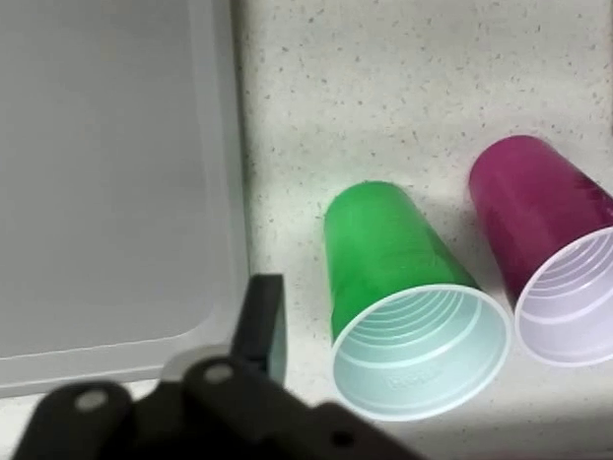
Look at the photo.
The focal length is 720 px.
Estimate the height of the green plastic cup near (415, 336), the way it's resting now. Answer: 0.118 m
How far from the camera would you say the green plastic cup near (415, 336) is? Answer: 0.407 m
